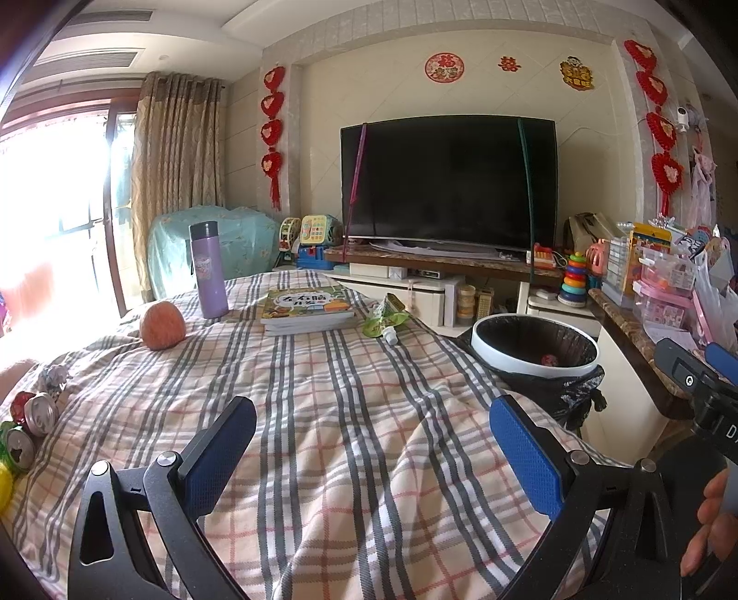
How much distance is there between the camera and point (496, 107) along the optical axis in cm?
114.6

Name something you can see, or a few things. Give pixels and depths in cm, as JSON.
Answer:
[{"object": "small white tube", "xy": [385, 318], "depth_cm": 43.5}, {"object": "orange fruit", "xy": [163, 325], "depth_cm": 37.6}, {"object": "TV", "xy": [447, 184], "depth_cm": 128.3}, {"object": "table", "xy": [350, 415], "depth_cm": 26.8}, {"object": "black liner", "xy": [535, 350], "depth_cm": 43.8}, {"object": "purple flask", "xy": [209, 270], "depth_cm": 47.7}]

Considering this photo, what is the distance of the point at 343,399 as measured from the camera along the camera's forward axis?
0.280 meters

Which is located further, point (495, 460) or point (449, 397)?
point (449, 397)

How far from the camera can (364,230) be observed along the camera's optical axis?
1591 mm

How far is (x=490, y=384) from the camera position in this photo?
0.961 feet

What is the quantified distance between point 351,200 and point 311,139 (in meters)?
0.808

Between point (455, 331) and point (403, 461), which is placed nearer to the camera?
point (403, 461)

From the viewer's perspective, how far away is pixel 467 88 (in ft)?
3.837

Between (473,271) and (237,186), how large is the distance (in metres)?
2.181

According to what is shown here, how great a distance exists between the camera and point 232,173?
216.5cm

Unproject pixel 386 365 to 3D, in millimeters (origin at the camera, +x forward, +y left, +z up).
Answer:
(343, -15, -60)

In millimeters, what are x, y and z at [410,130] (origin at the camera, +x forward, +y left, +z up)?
(1249, -191, 973)

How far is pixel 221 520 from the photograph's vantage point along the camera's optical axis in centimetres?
14.2

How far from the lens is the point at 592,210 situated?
1093 mm

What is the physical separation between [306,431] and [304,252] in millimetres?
1592

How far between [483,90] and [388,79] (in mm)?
612

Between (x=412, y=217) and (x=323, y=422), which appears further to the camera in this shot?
(x=412, y=217)
